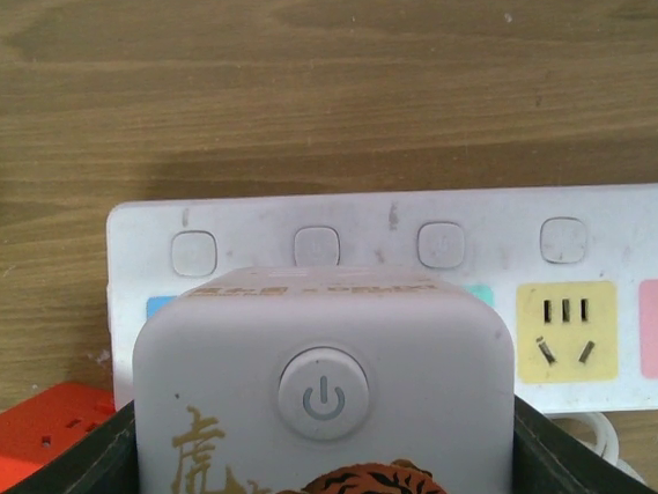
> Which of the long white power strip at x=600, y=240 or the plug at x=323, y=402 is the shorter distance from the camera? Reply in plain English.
Weighing the long white power strip at x=600, y=240 against the plug at x=323, y=402 for camera distance, the nearer is the plug.
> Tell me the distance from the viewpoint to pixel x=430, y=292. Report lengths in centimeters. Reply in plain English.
From where the picture was taken, pixel x=430, y=292 is about 6.8 cm away.
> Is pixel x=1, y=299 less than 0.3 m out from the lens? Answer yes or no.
Yes
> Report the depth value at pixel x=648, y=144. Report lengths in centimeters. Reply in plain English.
Pixel x=648, y=144 appears at a camera distance of 18.3 cm.
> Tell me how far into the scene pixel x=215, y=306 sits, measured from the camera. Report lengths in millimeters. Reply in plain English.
Pixel x=215, y=306 appears at a camera distance of 65 mm.
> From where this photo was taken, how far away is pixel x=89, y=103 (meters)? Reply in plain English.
Seen from the camera, pixel x=89, y=103 lies at a depth of 0.182 m.
